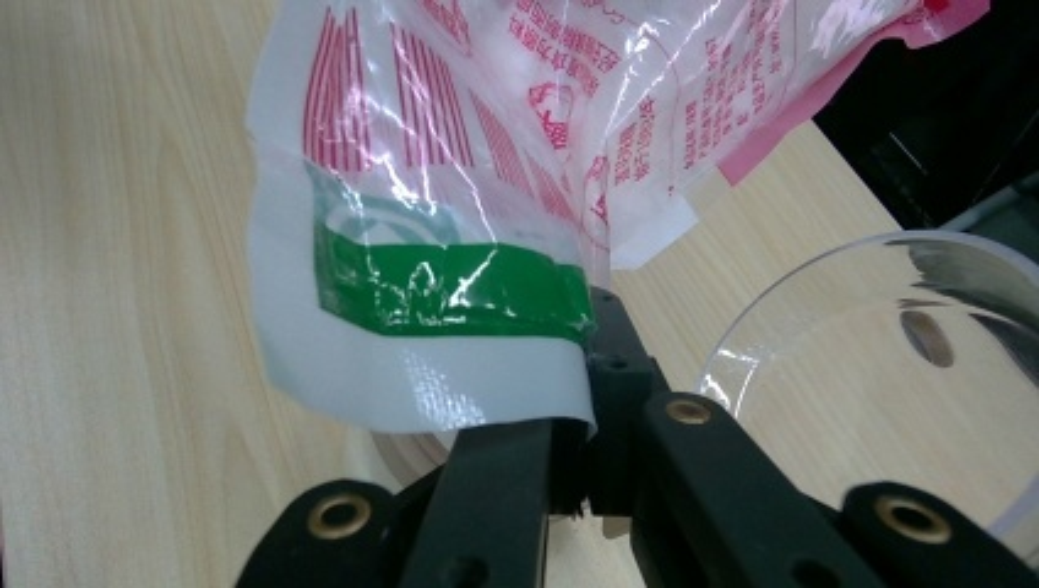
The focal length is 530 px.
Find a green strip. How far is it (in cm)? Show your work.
Location: (417, 290)
Edges: (316, 275), (589, 306)
Apparent span = √((589 − 316)² + (306 − 275)²) = 275 px
Real span ≈ 4.3 cm
Distance from the camera = focal length × real span ÷ apparent span = 530 × 4.3 ÷ 275 = 8.3 cm
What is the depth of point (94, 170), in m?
0.227
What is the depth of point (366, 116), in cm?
8.2
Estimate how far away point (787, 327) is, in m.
0.144
